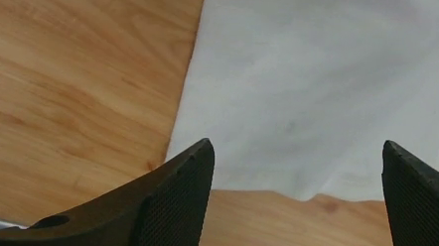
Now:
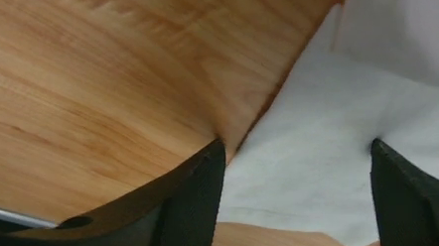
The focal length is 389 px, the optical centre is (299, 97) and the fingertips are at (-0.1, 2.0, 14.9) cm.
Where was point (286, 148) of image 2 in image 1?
[217, 91]
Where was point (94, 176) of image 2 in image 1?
[64, 156]
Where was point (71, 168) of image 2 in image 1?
[43, 150]
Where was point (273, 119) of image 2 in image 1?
[199, 64]
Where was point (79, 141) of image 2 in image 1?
[48, 116]
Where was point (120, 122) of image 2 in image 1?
[79, 90]
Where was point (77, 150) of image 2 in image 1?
[47, 127]
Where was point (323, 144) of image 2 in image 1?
[246, 81]
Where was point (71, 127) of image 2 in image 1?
[39, 101]
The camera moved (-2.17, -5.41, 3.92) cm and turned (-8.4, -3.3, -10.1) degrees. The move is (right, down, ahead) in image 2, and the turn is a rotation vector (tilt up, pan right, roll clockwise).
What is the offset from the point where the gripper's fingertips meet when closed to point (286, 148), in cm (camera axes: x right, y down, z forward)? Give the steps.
Match in image 1: (217, 91)
Lens distortion: small
With the camera's turn undone = (217, 91) rotated by (8.4, 3.3, 10.1) degrees = (246, 22)
Shift in y = 22 - 148 = -126 px
Pixels from centre = 22 - 97 = -75 px
Depth = (focal length · move down - pixels from centre · move ahead) / shift = (389 · (-5.41) - (-75) · 3.92) / (-126) = (-2104.49 - (-294)) / (-126) = -1810.49 / (-126) = 14.4 cm
Right of the camera = (x - centre x) · depth / focal length = (286 - 299) · 14.4 / 389 = -0.5 cm
Down from the camera = (y - centre y) · depth / focal length = (148 - 97) · 14.4 / 389 = 1.9 cm
Offset = (right, down, depth) - fingertips = (-0.5, 1.9, 14.4) - (-0.1, 2.0, 14.9) = (-0.4, -0.1, -0.5) cm
Between the fingers? yes
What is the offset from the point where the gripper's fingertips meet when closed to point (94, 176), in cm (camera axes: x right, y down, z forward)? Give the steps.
Match in image 1: (64, 156)
Lens distortion: small
With the camera's turn undone = (64, 156) rotated by (8.4, 3.3, 10.1) degrees = (93, 59)
Shift in y = 59 - 176 = -117 px
Pixels from centre = 59 - 97 = -38 px
Depth = (focal length · move down - pixels from centre · move ahead) / shift = (389 · (-5.41) - (-38) · 3.92) / (-117) = (-2104.49 - (-148.96)) / (-117) = -1955.53 / (-117) = 16.7 cm
Right of the camera = (x - centre x) · depth / focal length = (94 - 299) · 16.7 / 389 = -8.8 cm
Down from the camera = (y - centre y) · depth / focal length = (176 - 97) · 16.7 / 389 = 3.4 cm
Offset = (right, down, depth) - fingertips = (-8.8, 3.4, 16.7) - (-0.1, 2.0, 14.9) = (-8.7, 1.4, 1.8) cm
Between the fingers? no
